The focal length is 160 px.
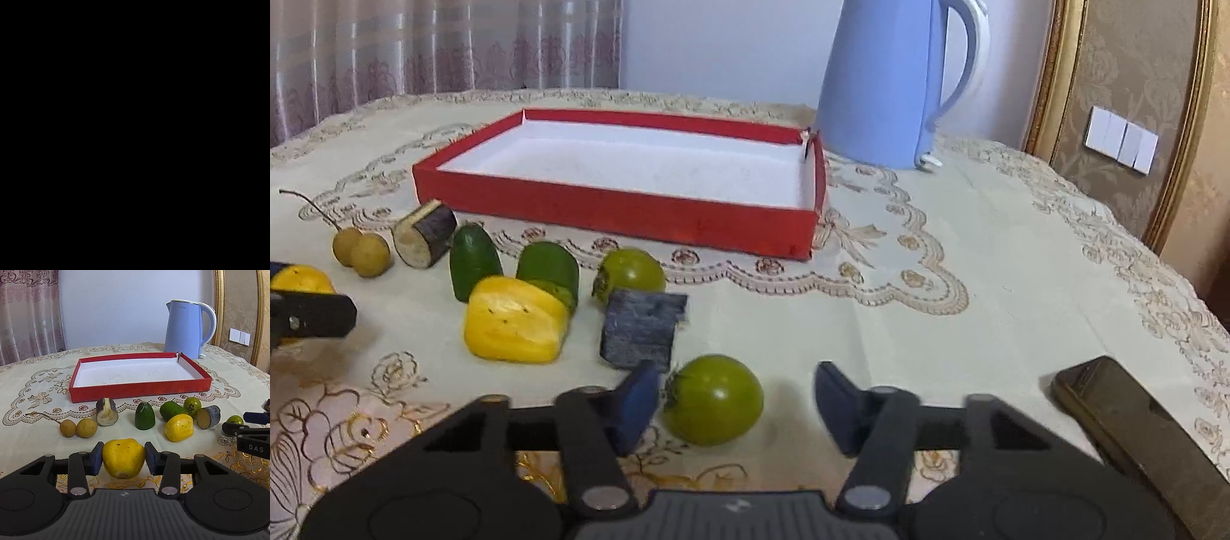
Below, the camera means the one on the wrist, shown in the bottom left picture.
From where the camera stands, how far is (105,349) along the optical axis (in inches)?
25.12

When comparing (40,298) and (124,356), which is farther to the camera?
(40,298)

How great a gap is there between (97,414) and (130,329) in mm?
1148

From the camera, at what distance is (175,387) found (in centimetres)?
32.1

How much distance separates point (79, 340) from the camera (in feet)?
4.117

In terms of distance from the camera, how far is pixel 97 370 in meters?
0.424

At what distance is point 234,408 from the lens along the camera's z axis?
29.5 centimetres

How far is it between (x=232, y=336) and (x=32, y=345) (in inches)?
57.69

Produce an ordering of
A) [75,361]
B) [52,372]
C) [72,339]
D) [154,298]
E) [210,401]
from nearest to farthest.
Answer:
[210,401]
[52,372]
[75,361]
[154,298]
[72,339]

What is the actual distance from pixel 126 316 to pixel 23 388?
105.8 centimetres

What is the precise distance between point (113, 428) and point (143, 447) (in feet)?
0.369

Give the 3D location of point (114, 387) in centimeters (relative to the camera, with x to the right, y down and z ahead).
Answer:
(-3.8, -3.3, 29.3)

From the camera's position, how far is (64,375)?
408 millimetres

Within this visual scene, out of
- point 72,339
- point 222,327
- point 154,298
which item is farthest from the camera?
point 72,339

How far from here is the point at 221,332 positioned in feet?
2.841

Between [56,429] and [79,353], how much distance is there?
1.457 ft

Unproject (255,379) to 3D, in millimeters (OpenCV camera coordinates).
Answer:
(462, -98, 457)

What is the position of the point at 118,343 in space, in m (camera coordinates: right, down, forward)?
(-0.132, -0.525, 1.254)

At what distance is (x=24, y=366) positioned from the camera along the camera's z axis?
50.1 centimetres

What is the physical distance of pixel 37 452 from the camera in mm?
187

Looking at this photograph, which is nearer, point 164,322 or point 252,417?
point 252,417

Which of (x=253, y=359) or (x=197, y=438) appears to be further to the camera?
(x=253, y=359)

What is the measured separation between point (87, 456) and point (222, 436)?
21.9 centimetres
